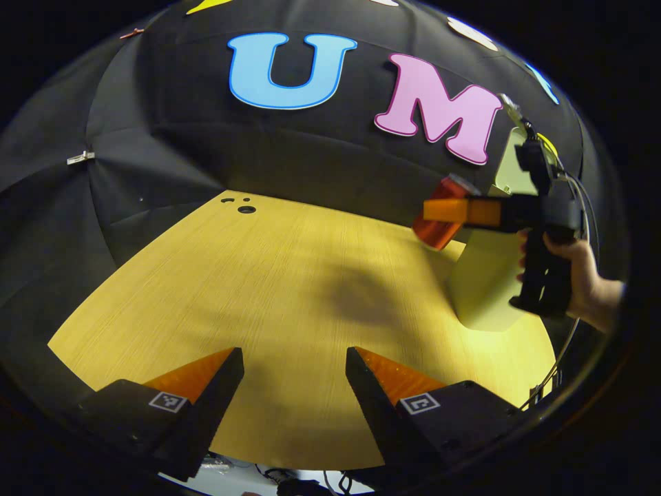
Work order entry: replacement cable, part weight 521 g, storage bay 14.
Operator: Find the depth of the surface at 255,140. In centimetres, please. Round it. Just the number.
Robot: 55
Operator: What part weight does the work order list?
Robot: 521 g
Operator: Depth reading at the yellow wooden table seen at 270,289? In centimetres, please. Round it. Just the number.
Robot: 37
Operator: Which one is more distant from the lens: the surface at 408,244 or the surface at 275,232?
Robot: surface at 408,244
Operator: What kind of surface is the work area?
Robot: It is a yellowish wooden tabletop with visible grain.
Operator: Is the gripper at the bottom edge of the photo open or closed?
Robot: Open
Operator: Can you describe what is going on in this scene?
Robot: A wide-angle view shows a wooden surface in front of a black cloth backdrop decorated with large colourful letters. On the right, a person's hand holds a black and orange gripping device next to a red cylindrical object, with a pale green object standing behind it. Two black and orange jaws reach in from the bottom edge.
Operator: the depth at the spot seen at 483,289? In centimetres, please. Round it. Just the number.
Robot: 33
